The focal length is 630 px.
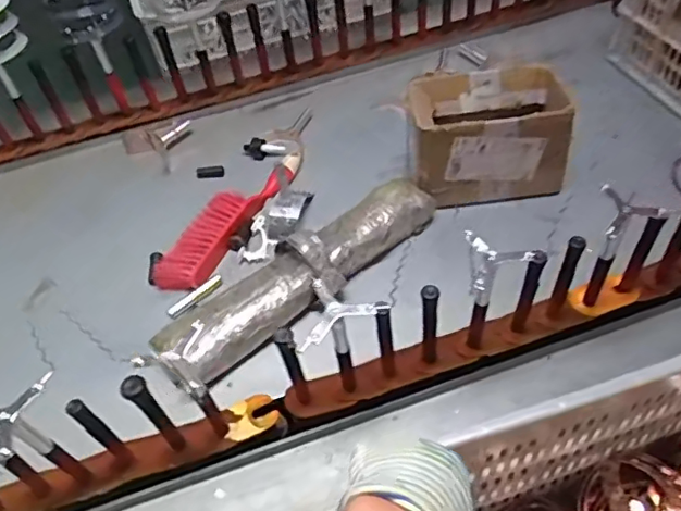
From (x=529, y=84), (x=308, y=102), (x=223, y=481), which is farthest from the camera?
(x=308, y=102)

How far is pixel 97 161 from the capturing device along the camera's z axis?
1037mm

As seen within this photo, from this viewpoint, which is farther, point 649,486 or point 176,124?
point 176,124

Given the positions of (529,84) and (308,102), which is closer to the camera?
(529,84)

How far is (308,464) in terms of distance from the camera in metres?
0.69

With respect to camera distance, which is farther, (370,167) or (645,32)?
(370,167)

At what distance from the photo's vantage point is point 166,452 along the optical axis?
0.69 m

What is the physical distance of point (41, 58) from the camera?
94.7cm

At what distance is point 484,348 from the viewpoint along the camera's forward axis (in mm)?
737

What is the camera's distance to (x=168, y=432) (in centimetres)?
67.4

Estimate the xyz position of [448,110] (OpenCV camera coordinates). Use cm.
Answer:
(14.8, -19.8, 85.9)

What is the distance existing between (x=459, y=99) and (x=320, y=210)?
35.6cm

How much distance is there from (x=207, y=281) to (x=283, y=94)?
368mm

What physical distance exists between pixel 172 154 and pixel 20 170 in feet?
0.87

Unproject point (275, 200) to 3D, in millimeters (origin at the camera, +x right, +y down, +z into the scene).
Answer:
(-92, -78, 889)

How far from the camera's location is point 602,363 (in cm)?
72.4

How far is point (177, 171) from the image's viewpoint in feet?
3.26

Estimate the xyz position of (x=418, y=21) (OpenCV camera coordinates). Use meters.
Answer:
(0.129, -0.389, 1.043)

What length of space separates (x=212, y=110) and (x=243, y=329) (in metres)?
0.46

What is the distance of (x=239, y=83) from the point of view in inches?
41.05

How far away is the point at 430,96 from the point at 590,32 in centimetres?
35.0

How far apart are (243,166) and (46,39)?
33.9 cm

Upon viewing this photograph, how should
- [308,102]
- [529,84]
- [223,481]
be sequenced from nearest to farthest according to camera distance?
[223,481] < [529,84] < [308,102]
